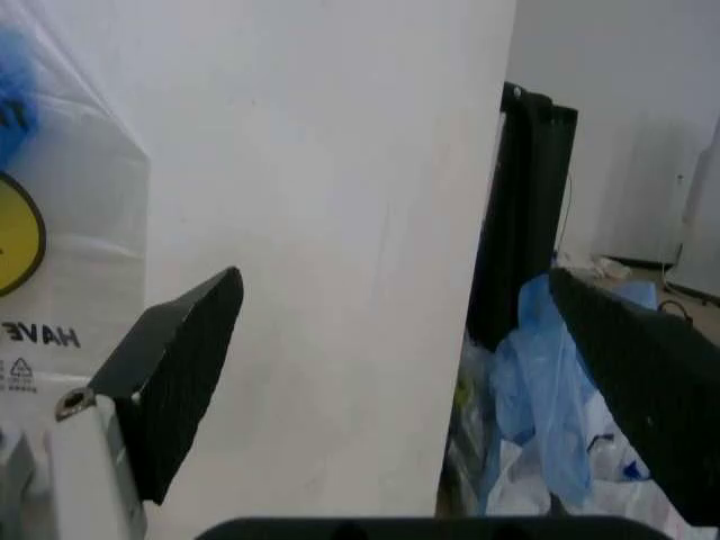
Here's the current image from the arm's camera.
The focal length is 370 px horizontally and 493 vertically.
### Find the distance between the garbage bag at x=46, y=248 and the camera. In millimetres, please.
Depth: 339 millimetres.

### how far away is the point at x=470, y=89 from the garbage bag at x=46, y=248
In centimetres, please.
It comes to 44 centimetres.

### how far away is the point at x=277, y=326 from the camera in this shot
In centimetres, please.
It's 41 centimetres away.

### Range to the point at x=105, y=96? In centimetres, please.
About 32 centimetres from the camera.

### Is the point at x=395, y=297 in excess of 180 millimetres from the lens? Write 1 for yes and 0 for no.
1

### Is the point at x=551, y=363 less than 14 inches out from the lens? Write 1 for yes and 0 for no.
0

